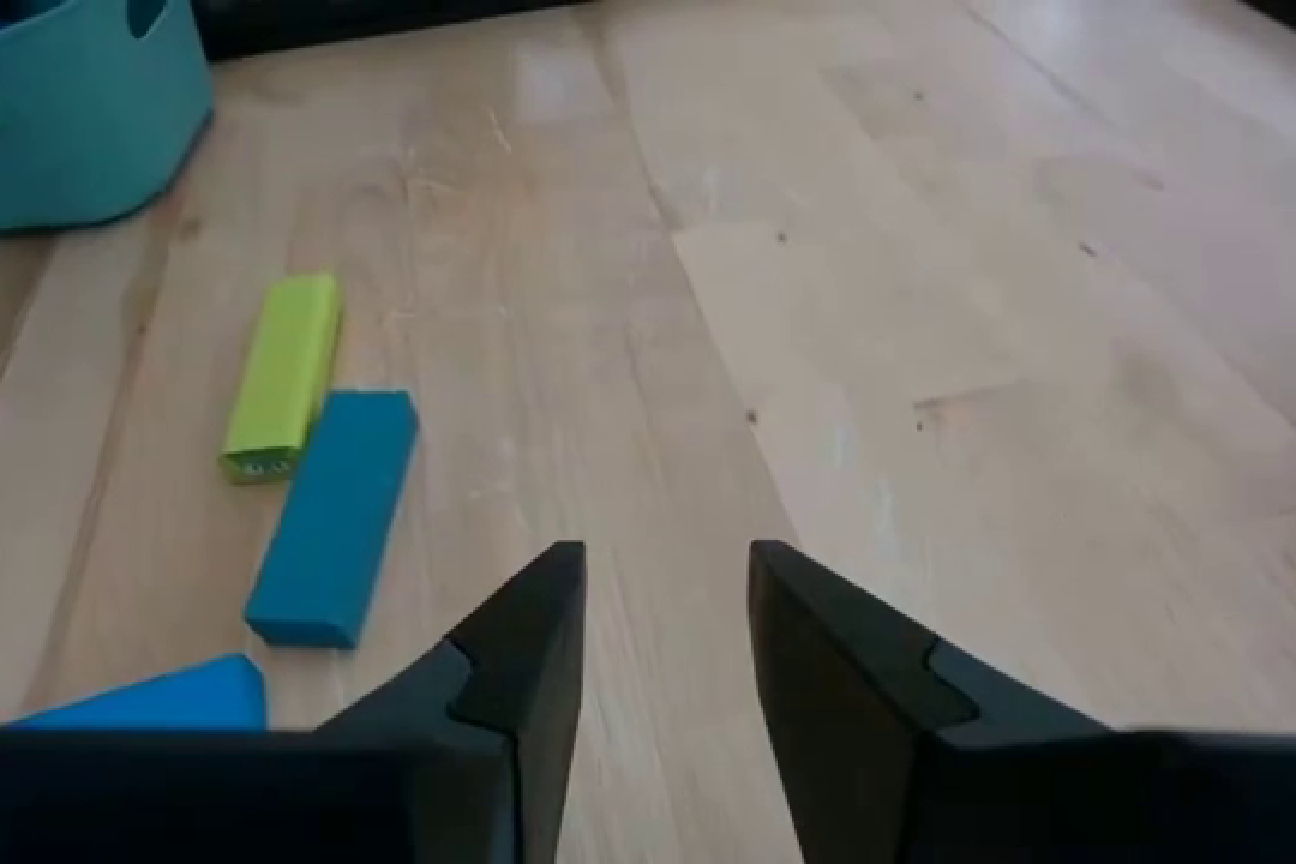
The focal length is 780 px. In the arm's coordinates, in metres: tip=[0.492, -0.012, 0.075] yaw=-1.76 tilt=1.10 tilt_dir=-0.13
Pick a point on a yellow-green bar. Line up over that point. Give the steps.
Yellow-green bar: at (296, 320)
Spot straight below the gripper: (687, 767)
Offset right in the image ≈ -0.112 m
Offset up in the image ≈ 0.136 m
Image right, in the arm's axes = (cos(yaw), sin(yaw)) = (cos(-1.76), sin(-1.76)) = (-0.188, -0.982)
Image up, in the arm's axes = (-sin(yaw), cos(yaw)) = (0.982, -0.188)
Move = offset right * image right + offset up * image up = -0.112 * (-0.188, -0.982) + 0.136 * (0.982, -0.188) = (0.155, 0.084) m
New position = tip + move = (0.492, -0.012) + (0.155, 0.084) = (0.647, 0.072) m
Length of the move = sqrt(0.155^2 + 0.084^2) = 0.176 m
Lined up to begin with (within 0.02 m)? 0.176 >= 0.02, so no
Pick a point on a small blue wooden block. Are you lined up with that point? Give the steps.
Small blue wooden block: at (308, 603)
Spot straight below the gripper: (687, 767)
Offset right in the image ≈ -0.085 m
Offset up in the image ≈ 0.035 m
Image right, in the arm's axes = (cos(yaw), sin(yaw)) = (cos(-1.76), sin(-1.76)) = (-0.188, -0.982)
Image up, in the arm's axes = (-sin(yaw), cos(yaw)) = (0.982, -0.188)
Move = offset right * image right + offset up * image up = -0.085 * (-0.188, -0.982) + 0.035 * (0.982, -0.188) = (0.050, 0.077) m
New position = tip + move = (0.492, -0.012) + (0.050, 0.077) = (0.542, 0.065) m
Length of the move = sqrt(0.050^2 + 0.077^2) = 0.092 m
Lined up (within 0.02 m)? 0.092 >= 0.02, so no
